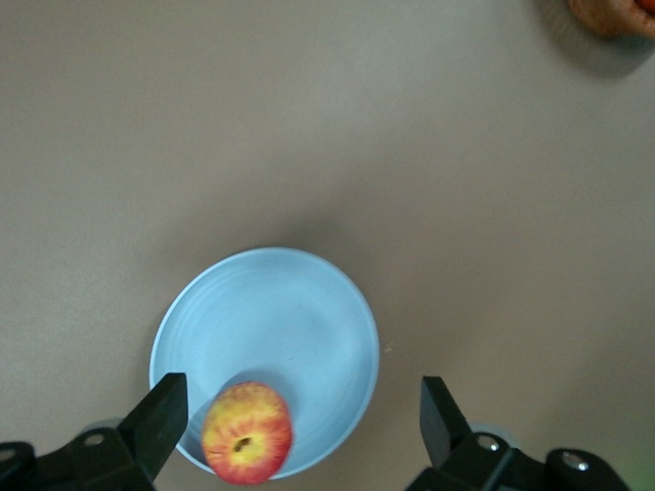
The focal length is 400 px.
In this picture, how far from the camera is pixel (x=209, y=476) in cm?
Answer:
That's 34.8 centimeters.
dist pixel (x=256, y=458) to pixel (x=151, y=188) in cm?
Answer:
Best guess: 23.6 centimeters.
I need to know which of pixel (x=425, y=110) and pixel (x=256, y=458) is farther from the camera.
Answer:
That's pixel (x=425, y=110).
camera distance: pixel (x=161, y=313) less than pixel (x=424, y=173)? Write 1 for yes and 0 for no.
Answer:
1
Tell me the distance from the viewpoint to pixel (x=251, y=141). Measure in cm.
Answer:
Around 36.9 centimeters.
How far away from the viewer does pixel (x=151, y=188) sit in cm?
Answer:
33.9 centimeters, roughly.
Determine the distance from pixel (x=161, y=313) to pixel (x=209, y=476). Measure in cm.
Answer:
They're about 15.1 centimeters apart.
